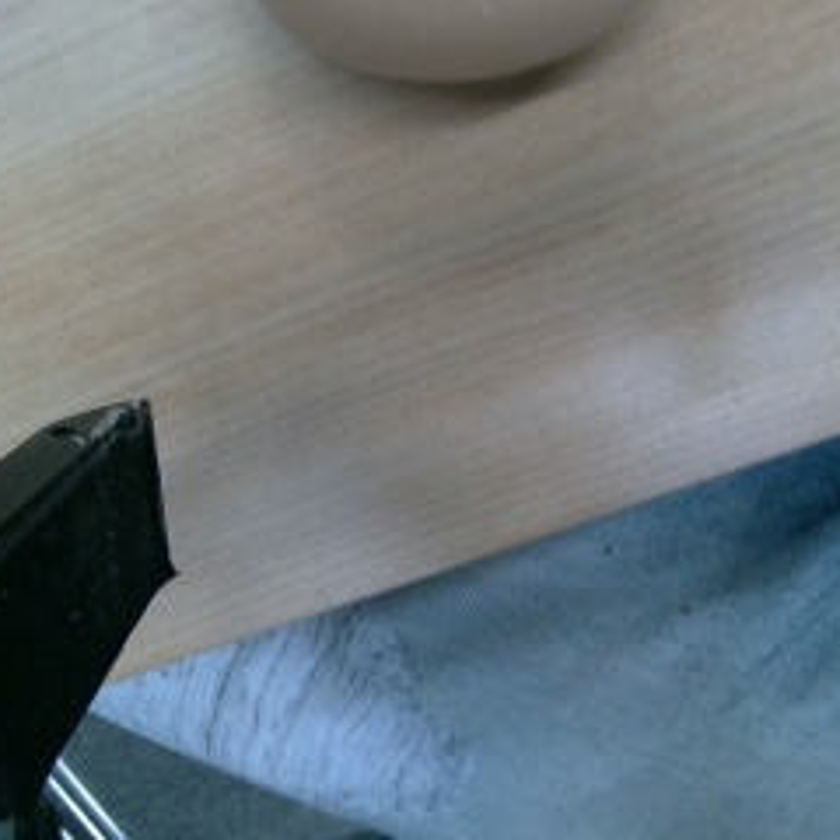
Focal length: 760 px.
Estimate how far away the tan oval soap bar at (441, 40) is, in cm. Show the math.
Real size ≈ 3.6 cm
Endpoints: (302, 40), (593, 40)
Apparent size = 593 − 302 = 291 px
Depth = focal length × real size / apparent size = 760 × 3.6 / 291 = 9.4 cm
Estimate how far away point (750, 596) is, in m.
0.199
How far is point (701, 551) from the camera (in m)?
0.196
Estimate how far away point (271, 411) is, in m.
0.119
